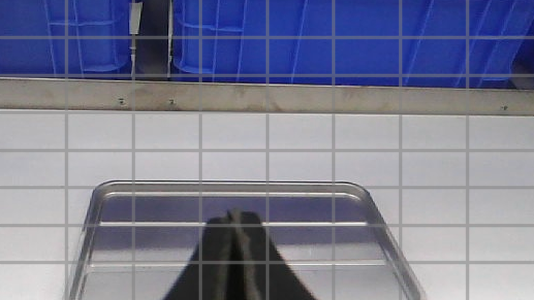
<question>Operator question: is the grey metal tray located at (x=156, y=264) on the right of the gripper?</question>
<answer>No</answer>
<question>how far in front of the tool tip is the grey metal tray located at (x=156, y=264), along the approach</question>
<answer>Around 20.4 centimeters to go.</answer>
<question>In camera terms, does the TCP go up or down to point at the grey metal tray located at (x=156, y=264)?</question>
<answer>Down, as the camera sees it.</answer>
